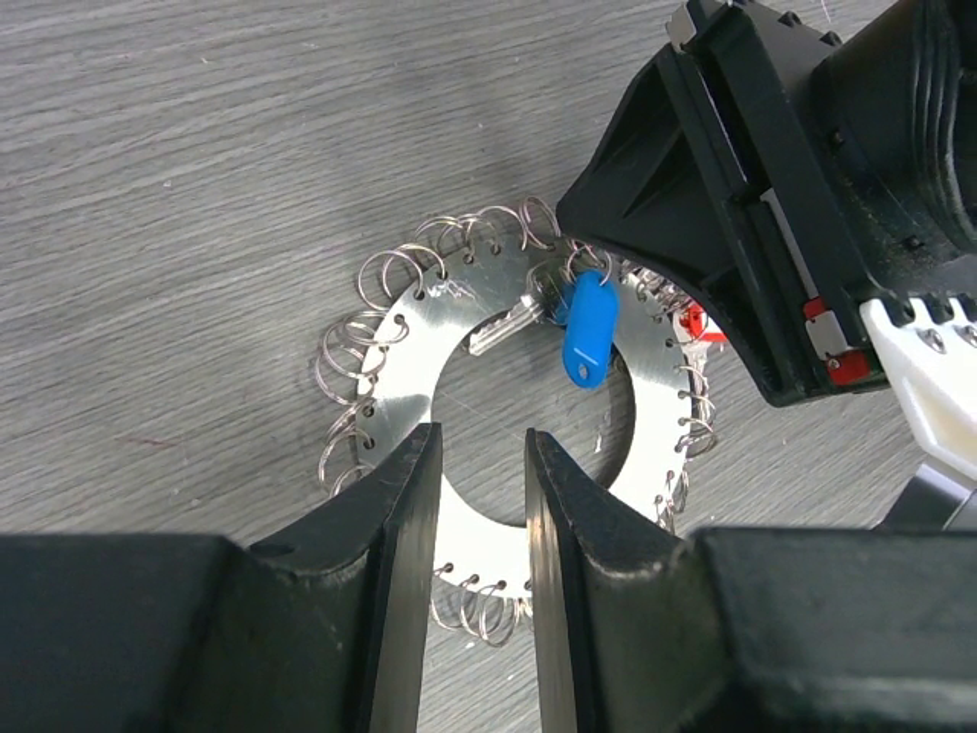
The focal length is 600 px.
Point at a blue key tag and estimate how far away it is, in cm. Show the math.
Pixel: (588, 342)
Edge pixels: (581, 385), (600, 272)
Size in pixels = √((600 − 581)² + (385 − 272)²) = 115 px
Real size ≈ 4.6 cm
Depth = focal length × real size / size in pixels = 600 × 4.6 / 115 = 24.0 cm
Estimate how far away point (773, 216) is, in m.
0.139
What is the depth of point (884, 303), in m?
0.120
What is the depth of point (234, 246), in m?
0.197
